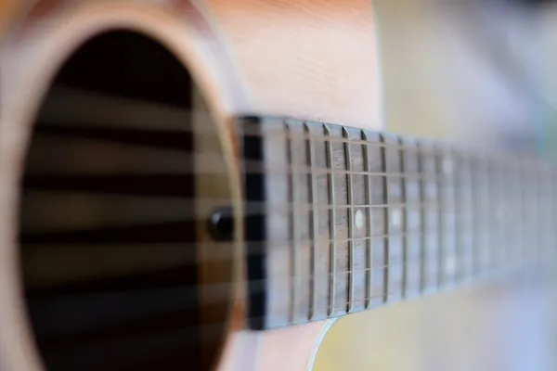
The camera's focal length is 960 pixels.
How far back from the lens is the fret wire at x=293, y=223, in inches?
Close to 10.5 in.
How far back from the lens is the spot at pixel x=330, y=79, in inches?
Close to 11.7 in.
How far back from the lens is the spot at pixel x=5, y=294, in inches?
Close to 8.5 in.
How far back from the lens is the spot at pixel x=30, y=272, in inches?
Close to 10.5 in.
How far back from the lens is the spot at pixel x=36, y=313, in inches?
Close to 10.9 in.
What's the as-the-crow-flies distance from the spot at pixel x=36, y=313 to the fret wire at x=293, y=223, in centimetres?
Straight line: 8.0 cm.
